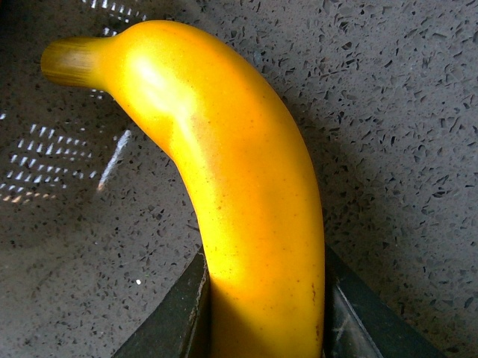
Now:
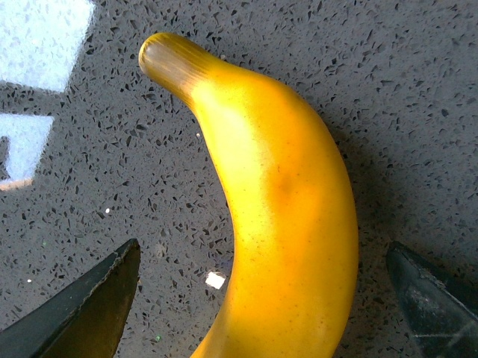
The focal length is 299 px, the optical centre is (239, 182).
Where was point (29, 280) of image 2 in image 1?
out of view
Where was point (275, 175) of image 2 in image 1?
moved
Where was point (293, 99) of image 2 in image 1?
moved
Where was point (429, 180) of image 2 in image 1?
out of view
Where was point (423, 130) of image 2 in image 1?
out of view
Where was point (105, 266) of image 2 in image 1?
on the gripper
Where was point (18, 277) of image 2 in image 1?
out of view
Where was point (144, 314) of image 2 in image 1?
out of view
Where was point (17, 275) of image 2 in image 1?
out of view
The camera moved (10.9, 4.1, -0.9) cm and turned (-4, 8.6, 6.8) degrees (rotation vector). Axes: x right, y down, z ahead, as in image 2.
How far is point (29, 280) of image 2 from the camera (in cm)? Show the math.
Match in image 1: out of view, so can't triangulate
Depth by eye ≈ 13.4 cm
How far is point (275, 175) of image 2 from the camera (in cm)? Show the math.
Match in image 1: it moved, so can't triangulate
Depth by eye ≈ 8.0 cm
